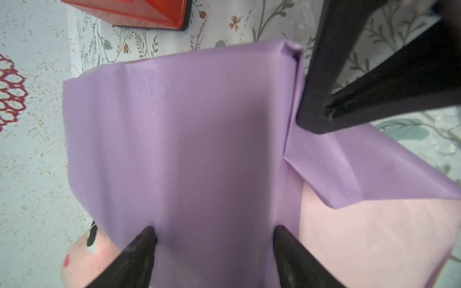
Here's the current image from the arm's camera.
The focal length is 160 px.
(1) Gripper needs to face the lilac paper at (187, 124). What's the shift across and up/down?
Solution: 0.013 metres left and 0.062 metres up, then it's aligned.
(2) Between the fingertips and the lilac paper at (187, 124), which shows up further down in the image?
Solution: The fingertips are further down in the image.
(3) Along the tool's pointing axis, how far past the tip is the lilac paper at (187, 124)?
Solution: The lilac paper at (187, 124) is 0.008 metres ahead.
